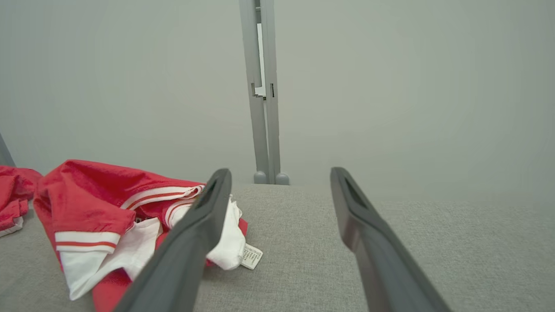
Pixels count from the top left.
Of the surface at (x=410, y=133) and the white label at (x=251, y=256), the camera is farther from the surface at (x=410, y=133).
Of the surface at (x=194, y=139) and the surface at (x=464, y=111), the camera is farther from the surface at (x=194, y=139).
Of the surface at (x=363, y=242) and the surface at (x=135, y=228), the camera is farther from the surface at (x=135, y=228).
Measured from the camera, the surface at (x=354, y=1) is 22 inches away.
Measured from the camera, the surface at (x=497, y=124) is 24 inches away.
